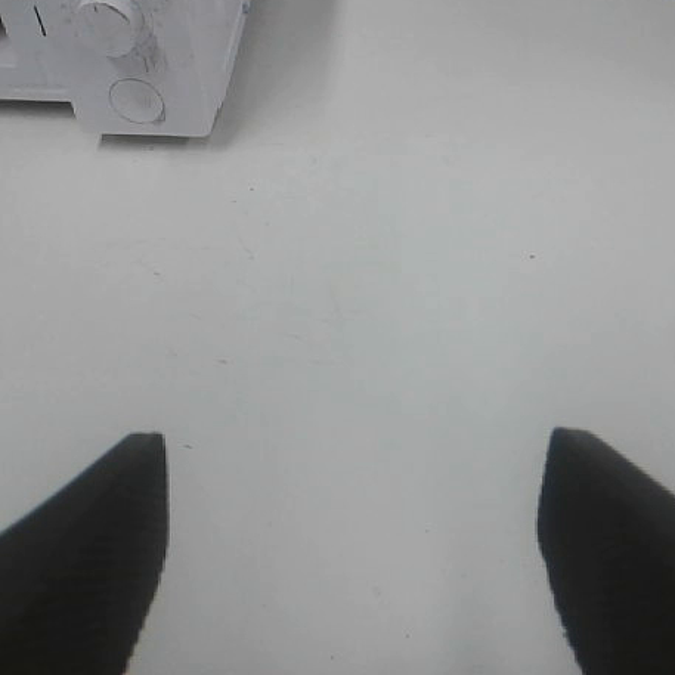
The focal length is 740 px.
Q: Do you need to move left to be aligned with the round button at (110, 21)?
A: yes
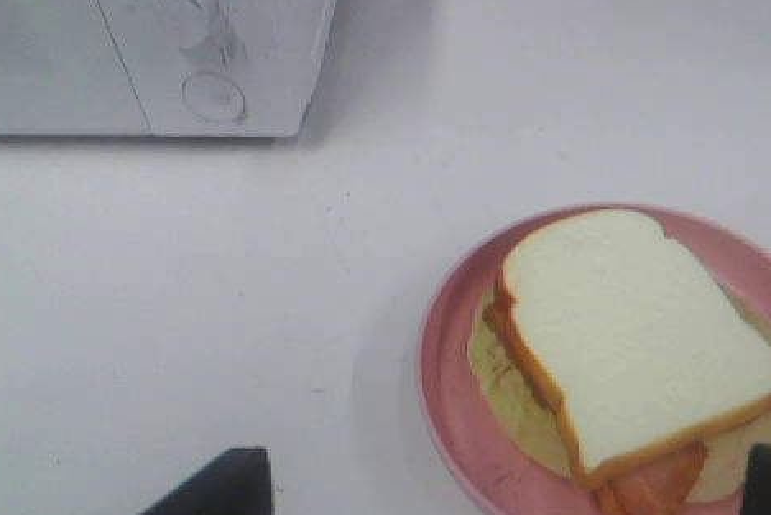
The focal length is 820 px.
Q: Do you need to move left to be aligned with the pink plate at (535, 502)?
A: no
